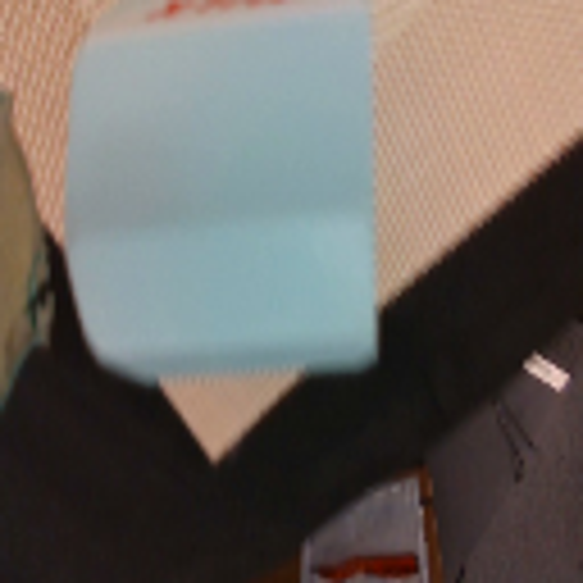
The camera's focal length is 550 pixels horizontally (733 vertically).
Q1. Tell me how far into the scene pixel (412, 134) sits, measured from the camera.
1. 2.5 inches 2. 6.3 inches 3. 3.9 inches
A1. 2

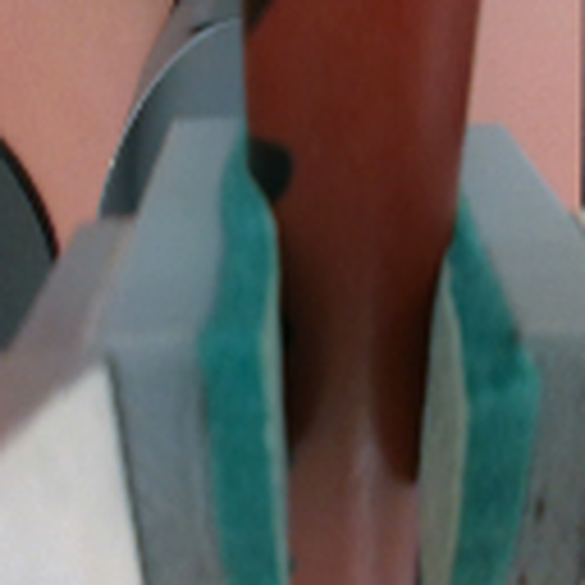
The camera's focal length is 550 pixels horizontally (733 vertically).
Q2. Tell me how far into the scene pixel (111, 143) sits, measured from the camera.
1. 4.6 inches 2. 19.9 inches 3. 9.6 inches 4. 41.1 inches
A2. 3

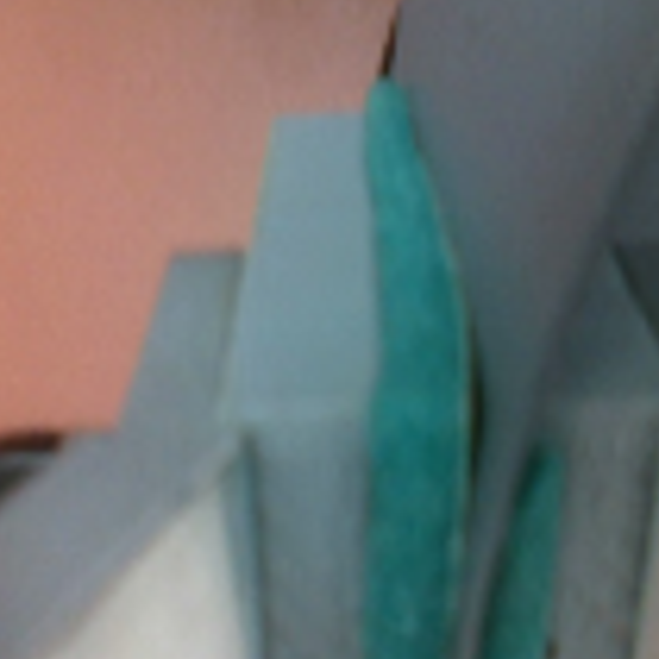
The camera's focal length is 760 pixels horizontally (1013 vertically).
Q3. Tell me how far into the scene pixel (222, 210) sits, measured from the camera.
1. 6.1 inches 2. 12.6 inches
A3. 1

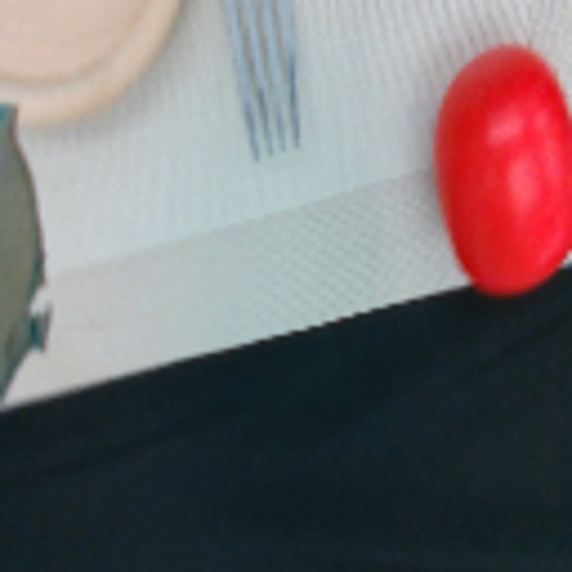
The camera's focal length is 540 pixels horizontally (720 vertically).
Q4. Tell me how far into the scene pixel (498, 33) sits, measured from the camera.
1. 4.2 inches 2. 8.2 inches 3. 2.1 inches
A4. 2

